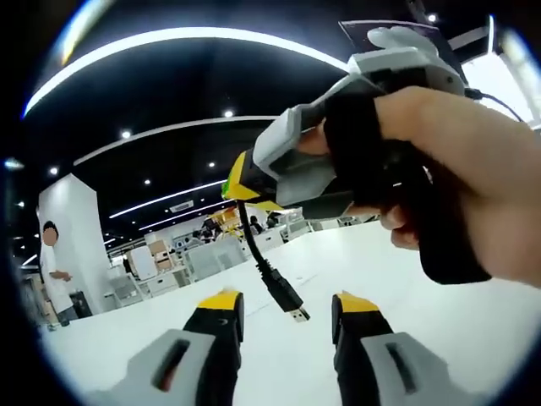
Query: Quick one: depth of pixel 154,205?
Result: About 4168mm
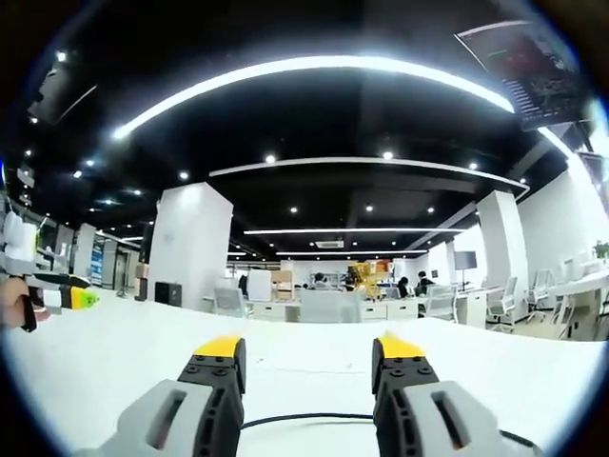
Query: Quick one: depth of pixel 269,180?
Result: About 3521mm
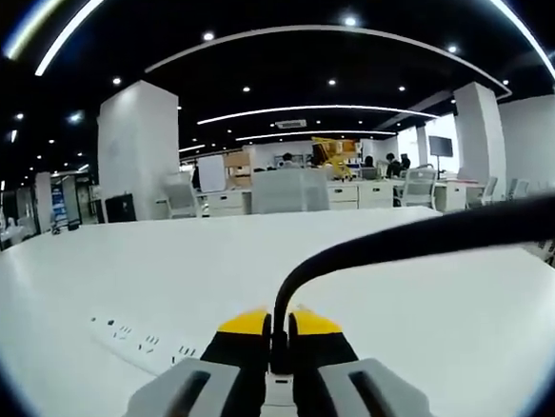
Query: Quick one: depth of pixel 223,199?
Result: About 2094mm
